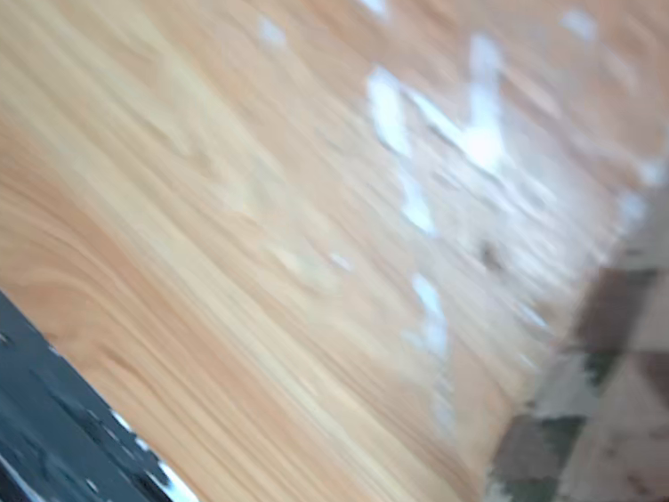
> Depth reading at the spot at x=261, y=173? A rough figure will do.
5 in
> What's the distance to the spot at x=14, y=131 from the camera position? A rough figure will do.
6 in
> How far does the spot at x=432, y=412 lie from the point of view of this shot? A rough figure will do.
4 in
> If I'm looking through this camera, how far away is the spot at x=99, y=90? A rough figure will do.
5 in
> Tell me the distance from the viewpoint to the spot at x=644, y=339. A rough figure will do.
3 in
